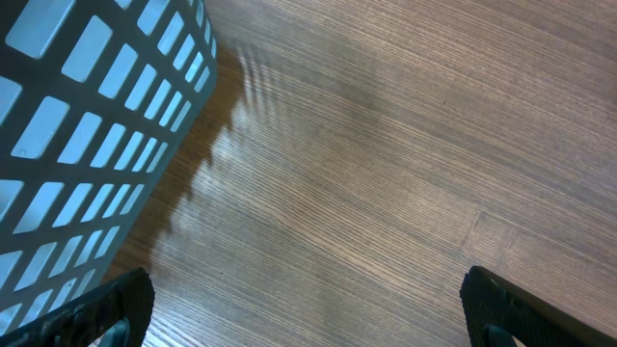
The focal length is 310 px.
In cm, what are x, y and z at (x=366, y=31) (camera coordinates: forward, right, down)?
(30.2, 5.6, -13.9)

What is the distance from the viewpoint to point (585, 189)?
11.13 inches

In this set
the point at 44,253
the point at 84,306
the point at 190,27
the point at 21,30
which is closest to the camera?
the point at 84,306

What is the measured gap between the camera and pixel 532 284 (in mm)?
274

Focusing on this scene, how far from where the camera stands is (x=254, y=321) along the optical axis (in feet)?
0.900

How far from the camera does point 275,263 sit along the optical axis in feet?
0.917

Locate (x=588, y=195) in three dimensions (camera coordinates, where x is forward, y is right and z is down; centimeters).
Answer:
(28.2, 25.5, 1.9)

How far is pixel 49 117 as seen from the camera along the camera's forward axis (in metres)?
0.122

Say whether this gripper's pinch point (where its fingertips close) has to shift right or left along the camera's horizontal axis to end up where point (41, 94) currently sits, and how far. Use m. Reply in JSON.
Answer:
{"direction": "left", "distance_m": 0.097}

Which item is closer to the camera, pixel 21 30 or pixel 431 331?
pixel 21 30

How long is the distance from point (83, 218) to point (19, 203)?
55mm

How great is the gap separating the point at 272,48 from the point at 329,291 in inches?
9.14

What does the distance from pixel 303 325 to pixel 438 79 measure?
257mm

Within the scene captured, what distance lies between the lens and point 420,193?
28.4cm

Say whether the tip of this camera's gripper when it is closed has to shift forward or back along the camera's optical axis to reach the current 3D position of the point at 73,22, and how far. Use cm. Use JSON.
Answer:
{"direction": "forward", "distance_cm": 1.8}

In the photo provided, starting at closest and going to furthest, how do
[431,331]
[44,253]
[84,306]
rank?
[84,306]
[44,253]
[431,331]

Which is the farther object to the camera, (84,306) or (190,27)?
(190,27)

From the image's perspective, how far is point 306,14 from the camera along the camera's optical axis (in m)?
0.304

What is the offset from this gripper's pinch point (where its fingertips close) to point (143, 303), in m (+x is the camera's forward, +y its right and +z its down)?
(-0.005, -0.047, 0.004)

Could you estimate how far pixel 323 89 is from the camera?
0.971 feet

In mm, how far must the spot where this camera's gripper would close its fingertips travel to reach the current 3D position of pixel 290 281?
193

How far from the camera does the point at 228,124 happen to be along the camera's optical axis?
0.293m

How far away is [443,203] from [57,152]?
10.92 inches

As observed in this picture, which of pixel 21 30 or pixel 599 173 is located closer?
pixel 21 30

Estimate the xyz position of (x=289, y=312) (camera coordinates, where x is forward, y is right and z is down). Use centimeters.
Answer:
(27.5, -1.7, 12.2)

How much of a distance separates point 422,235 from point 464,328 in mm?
87

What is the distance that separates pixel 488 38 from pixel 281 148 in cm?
22.7
